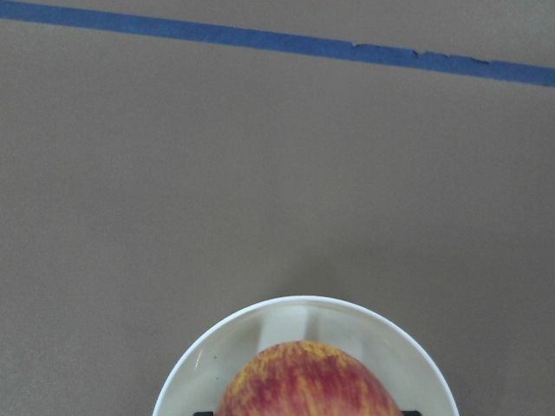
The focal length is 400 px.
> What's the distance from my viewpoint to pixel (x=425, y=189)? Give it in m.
0.198 meters.
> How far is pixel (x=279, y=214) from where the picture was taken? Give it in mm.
198 millimeters.
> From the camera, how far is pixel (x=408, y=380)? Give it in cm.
17.8 centimeters.
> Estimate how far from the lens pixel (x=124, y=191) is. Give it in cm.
20.0 centimeters.
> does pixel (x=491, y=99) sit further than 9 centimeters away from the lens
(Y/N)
Y.
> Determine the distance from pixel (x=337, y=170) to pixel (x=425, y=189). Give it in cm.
4.4 centimeters.
